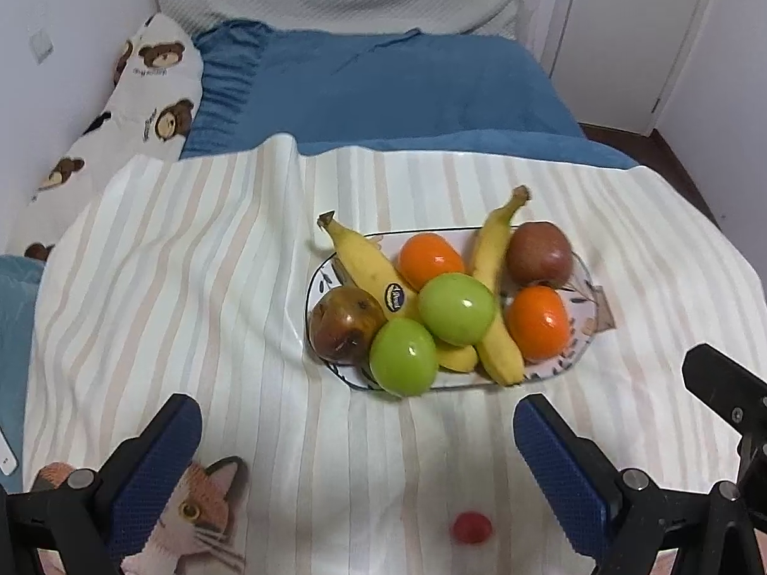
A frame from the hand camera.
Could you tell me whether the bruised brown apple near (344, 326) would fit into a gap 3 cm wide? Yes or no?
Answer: No
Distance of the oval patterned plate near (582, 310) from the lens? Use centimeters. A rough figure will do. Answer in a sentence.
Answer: Looking through the camera, the oval patterned plate near (582, 310) is about 33 cm away.
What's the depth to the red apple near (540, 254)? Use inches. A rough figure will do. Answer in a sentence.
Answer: The estimated depth of the red apple near (540, 254) from the camera is 12 in.
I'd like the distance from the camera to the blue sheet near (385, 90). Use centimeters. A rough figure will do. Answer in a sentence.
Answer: In this image, the depth of the blue sheet near (385, 90) is roughly 108 cm.
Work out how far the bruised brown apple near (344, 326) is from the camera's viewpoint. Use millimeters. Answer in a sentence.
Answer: The bruised brown apple near (344, 326) sits 301 mm from the camera.
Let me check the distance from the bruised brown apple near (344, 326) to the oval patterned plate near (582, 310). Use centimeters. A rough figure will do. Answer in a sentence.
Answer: The 3D distance between the bruised brown apple near (344, 326) and the oval patterned plate near (582, 310) comes to 23 cm.
